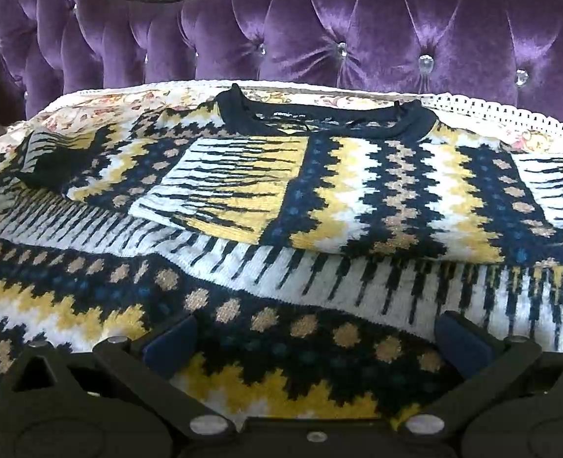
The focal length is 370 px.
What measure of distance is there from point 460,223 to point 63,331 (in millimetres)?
193

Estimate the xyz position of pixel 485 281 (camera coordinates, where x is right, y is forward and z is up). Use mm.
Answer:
(87, 138, -23)

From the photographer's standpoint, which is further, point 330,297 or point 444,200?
point 444,200

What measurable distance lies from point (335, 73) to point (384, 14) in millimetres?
80

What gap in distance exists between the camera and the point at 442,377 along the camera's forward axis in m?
0.11

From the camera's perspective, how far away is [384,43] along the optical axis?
0.31 m

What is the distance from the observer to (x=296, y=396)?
11.3 centimetres

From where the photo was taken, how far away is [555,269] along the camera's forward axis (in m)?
0.13

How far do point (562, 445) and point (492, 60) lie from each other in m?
0.33

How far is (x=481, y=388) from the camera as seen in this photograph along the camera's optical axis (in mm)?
60

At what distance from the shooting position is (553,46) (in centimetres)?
23.1

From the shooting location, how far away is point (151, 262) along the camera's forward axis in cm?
16.6

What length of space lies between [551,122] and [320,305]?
0.943 ft

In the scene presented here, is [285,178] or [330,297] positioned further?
[285,178]

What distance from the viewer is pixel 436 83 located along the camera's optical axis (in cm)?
30.3

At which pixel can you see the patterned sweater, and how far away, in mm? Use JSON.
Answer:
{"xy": [363, 206], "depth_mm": 180}

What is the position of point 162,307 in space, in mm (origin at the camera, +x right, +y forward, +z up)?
(-50, 143, -32)

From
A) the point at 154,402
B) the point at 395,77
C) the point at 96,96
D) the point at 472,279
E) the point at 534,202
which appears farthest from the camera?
the point at 96,96

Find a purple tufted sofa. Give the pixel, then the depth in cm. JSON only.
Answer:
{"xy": [363, 29], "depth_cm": 30.7}
